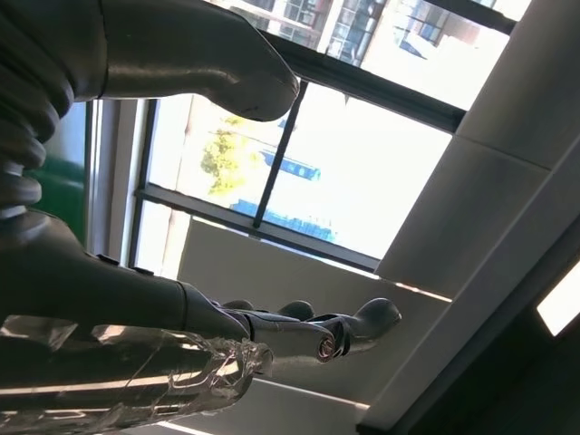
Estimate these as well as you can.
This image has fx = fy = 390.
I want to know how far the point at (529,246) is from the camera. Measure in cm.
That's 196.1 cm.
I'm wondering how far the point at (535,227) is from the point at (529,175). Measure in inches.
10.7 in or so.
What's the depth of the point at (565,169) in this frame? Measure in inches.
Maybe 69.7 in.
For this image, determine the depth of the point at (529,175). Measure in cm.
185.0 cm.
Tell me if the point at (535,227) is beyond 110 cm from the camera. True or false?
true
